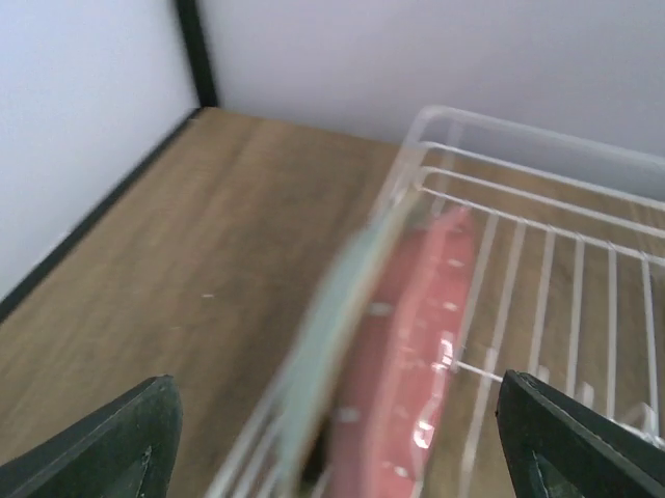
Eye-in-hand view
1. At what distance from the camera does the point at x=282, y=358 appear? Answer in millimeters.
358
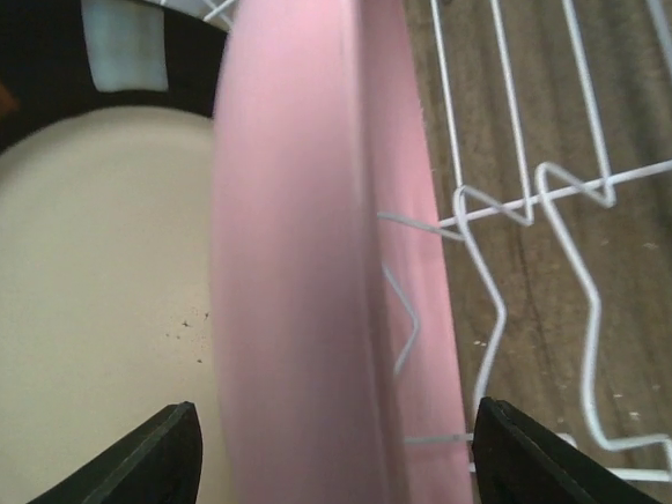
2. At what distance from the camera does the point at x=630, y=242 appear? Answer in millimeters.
194
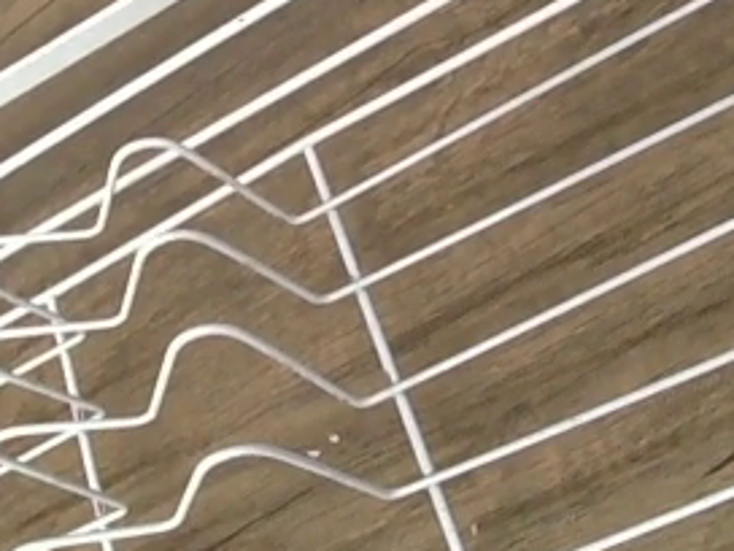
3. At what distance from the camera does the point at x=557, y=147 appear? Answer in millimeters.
324
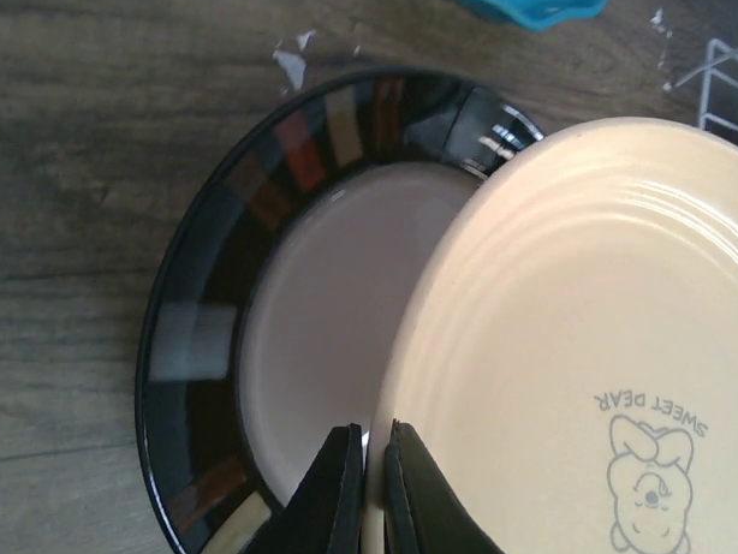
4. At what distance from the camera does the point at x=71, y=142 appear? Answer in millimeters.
156
